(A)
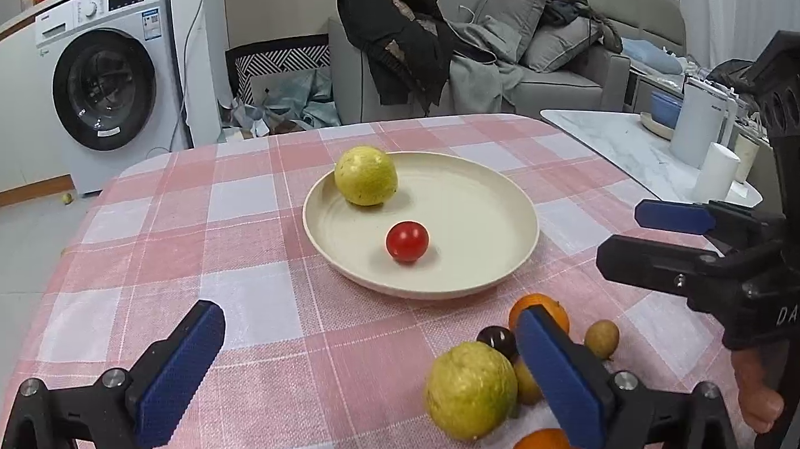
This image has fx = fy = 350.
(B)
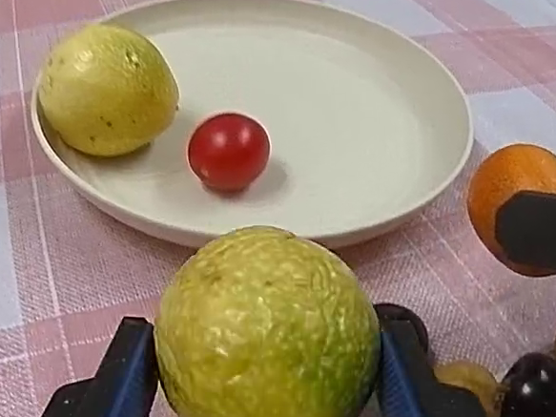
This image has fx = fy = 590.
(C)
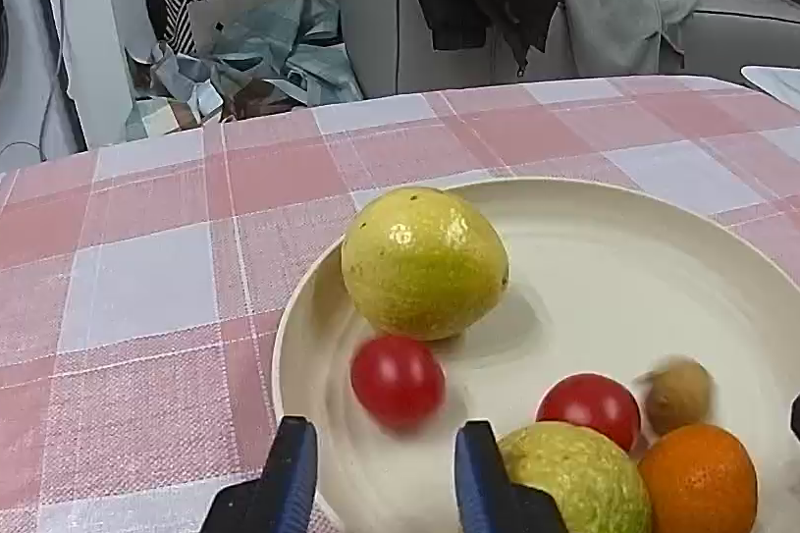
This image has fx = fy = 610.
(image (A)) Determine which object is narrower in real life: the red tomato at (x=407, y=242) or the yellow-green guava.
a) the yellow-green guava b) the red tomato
b)

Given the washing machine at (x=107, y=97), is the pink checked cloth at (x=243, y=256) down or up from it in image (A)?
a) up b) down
b)

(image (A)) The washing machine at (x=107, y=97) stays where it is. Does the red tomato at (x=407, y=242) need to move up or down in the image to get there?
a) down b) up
b)

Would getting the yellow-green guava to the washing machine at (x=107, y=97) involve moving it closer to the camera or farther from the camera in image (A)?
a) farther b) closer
a)

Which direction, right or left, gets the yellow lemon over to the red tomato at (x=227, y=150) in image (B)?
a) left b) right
b)

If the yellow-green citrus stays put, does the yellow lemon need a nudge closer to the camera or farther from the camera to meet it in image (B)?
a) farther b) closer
b)

